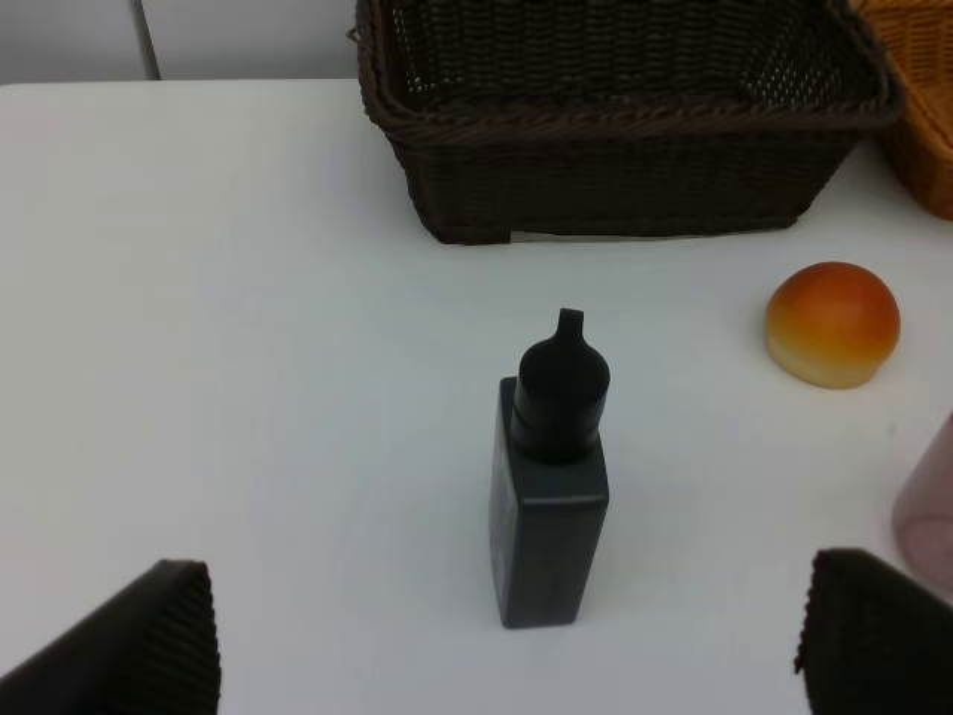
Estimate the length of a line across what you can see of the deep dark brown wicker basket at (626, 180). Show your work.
True size ≈ 26.9 cm
Opposite edges: (373, 122), (891, 122)
Size in the image = 891 - 373 = 518 px
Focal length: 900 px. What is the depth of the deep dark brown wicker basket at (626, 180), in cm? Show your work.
Depth = focal length × true size / size in the image = 900 × 26.9 / 518 = 46.7 cm
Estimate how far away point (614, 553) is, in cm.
41.1
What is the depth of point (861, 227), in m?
0.563
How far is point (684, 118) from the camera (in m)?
0.456
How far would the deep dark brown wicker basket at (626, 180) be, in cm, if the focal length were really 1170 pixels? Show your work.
Depth = focal length × true size / size in the image = 1170 × 26.9 / 518 = 60.8 cm
